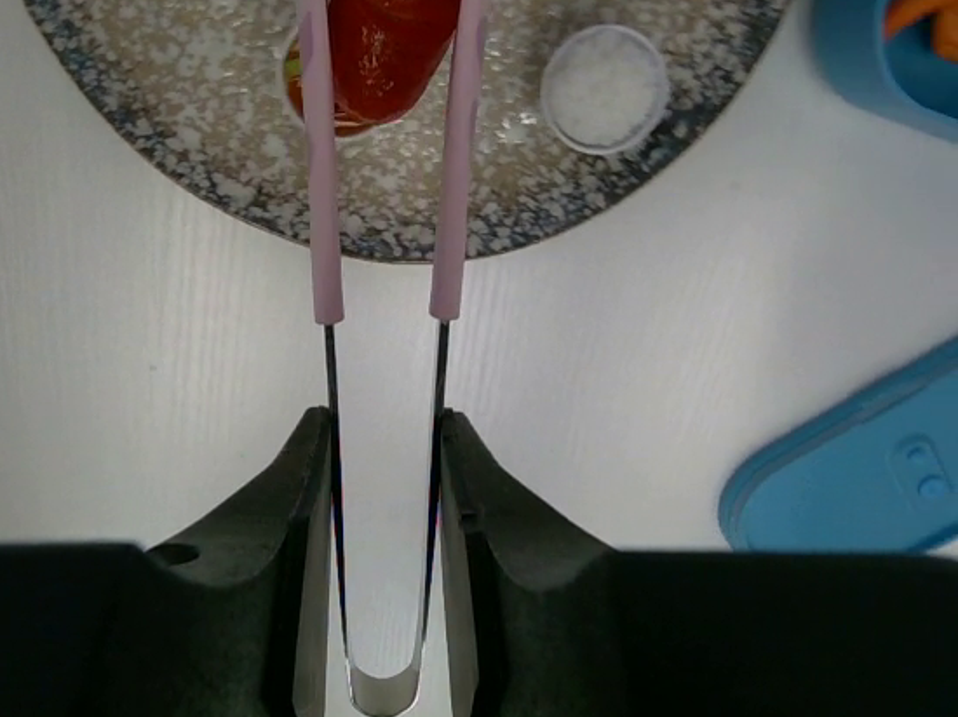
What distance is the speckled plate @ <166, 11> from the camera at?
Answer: 23.8 centimeters
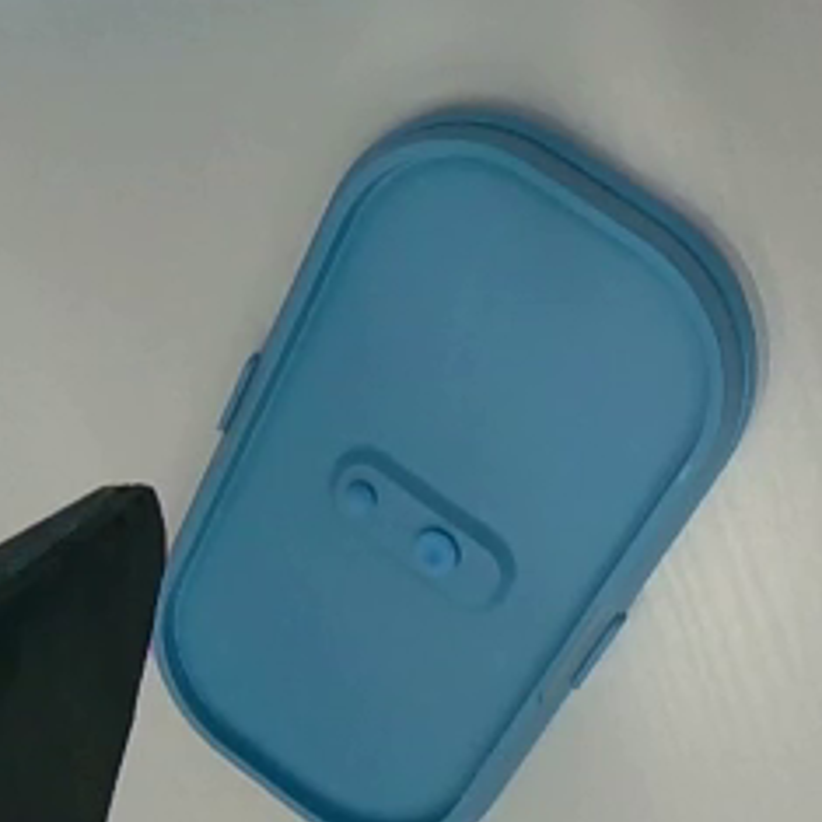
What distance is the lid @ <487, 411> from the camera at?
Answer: 29.6 centimeters
